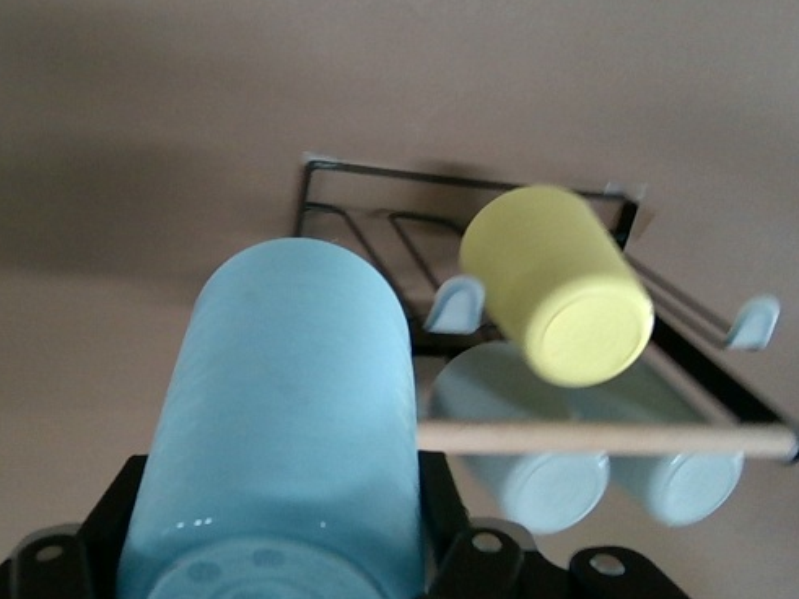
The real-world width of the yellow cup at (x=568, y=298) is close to 0.063m.
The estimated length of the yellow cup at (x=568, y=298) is 0.101m.
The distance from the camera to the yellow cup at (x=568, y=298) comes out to 0.264m.
